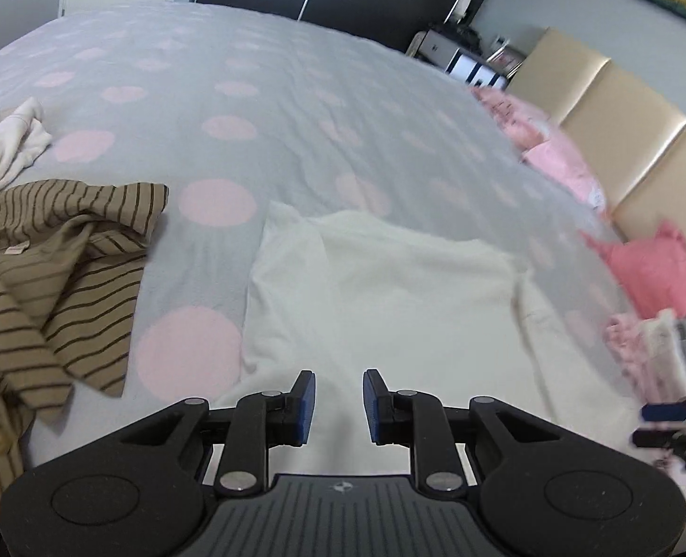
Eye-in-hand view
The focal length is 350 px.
Could you estimate how far the beige headboard seen at column 623, row 137 is from the camera?

902 millimeters

What is the distance between the camera and the tan striped shirt seen at column 48, row 273?

159 millimeters

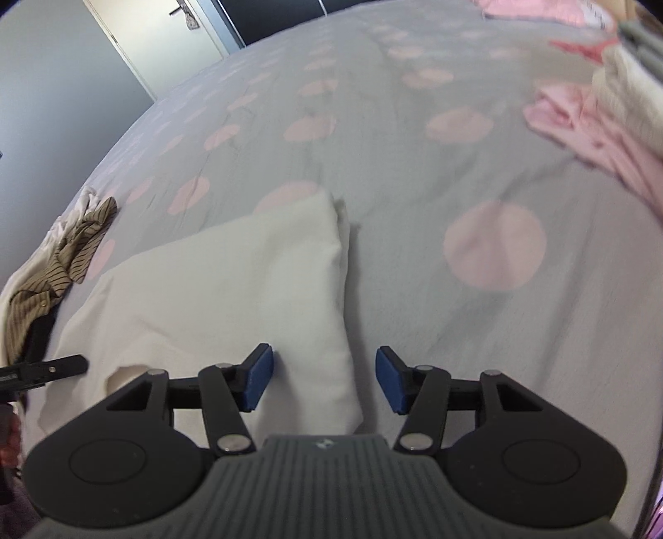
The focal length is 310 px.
Could you estimate how far point column 270, row 91 is from the camera?

510 millimeters

What is the distance between the camera and point column 484, row 200?

197 millimeters

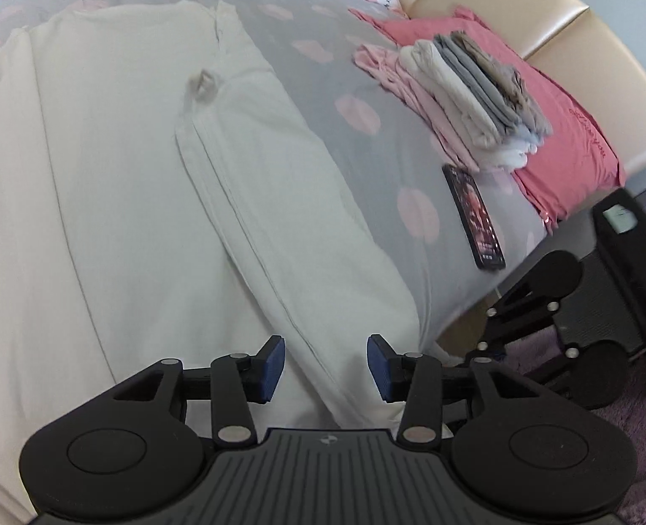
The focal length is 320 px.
Could you estimate how far point column 458, row 234 is from the camera?

357 millimeters

What is the distance between the camera and point column 288, row 152?

258 millimeters

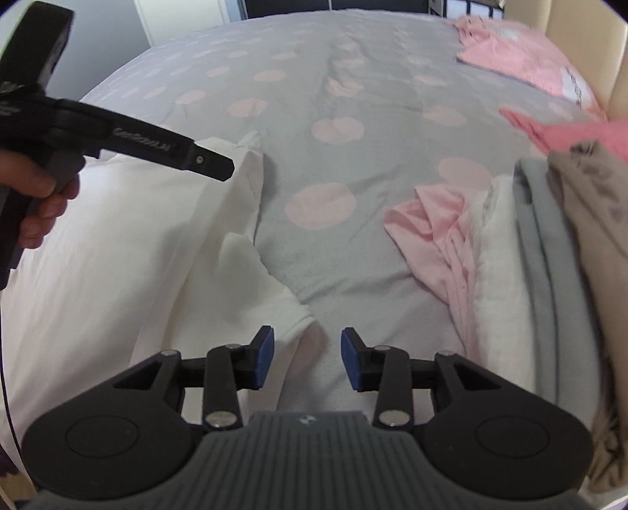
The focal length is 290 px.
Could you estimate how far the white shirt seen at column 118, row 255 is from the camera?

289 millimeters

What is the distance between the camera and point column 82, row 343?

230 millimeters

